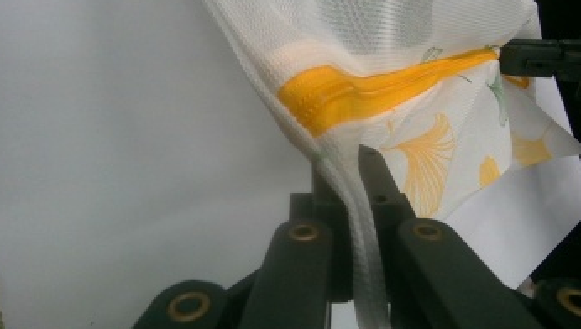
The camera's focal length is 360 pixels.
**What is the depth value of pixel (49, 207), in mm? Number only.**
142

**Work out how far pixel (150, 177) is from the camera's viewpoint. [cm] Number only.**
16.2

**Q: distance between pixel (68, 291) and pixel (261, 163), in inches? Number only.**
3.9

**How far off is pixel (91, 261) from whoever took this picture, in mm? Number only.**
148

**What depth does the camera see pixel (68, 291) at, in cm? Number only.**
14.3

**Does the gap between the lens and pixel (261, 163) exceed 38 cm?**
no

